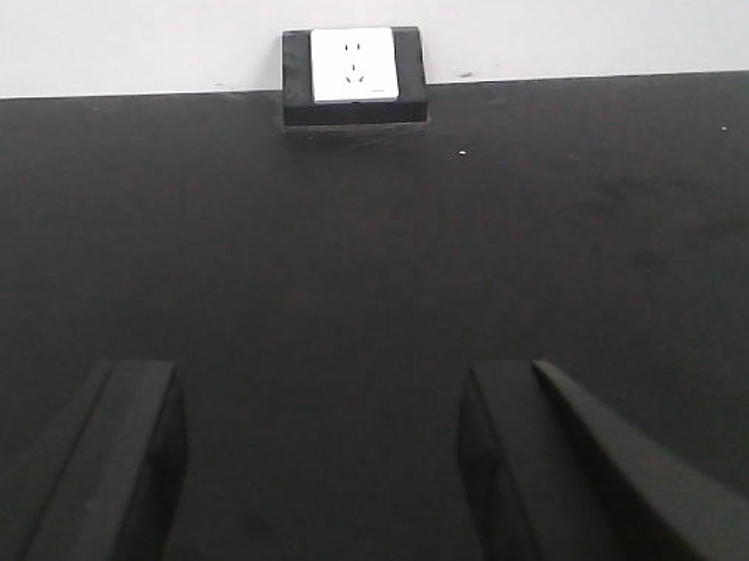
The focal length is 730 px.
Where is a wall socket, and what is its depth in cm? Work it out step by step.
Pixel: (353, 59)
Opposite edges: (313, 66), (395, 63)
Span in the image = sqrt((395 - 313)**2 + (66 - 63)**2) = 82 px
Actual span ~ 8.4 cm
Depth = focal length * actual span / span in the image = 730 * 8.4 / 82 = 74.8 cm
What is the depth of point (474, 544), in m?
0.375
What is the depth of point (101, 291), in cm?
54.3
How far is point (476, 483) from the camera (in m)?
0.103
